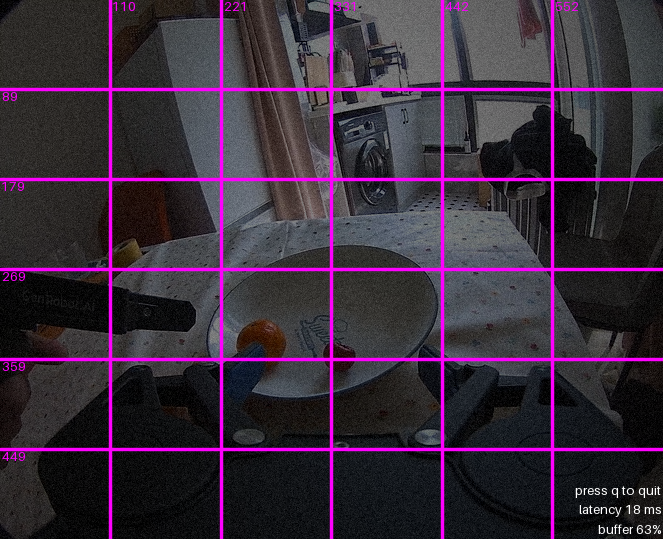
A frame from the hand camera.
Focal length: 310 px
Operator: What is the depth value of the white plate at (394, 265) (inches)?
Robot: Approximately 12.2 inches.
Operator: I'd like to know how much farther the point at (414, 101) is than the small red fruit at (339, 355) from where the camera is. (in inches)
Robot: Approximately 81.2 inches.
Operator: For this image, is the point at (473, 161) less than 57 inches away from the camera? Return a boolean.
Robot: False
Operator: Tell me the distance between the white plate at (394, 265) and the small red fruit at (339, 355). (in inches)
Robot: Approximately 4.7 inches.
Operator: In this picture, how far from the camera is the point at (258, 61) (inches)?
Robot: Approximately 40.6 inches.
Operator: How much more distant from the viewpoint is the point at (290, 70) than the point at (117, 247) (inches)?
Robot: Approximately 21.6 inches.
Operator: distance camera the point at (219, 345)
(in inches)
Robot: Approximately 10.0 inches.
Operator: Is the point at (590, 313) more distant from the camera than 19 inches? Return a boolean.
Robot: True
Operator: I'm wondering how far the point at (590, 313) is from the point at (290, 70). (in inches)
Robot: Approximately 56.0 inches.
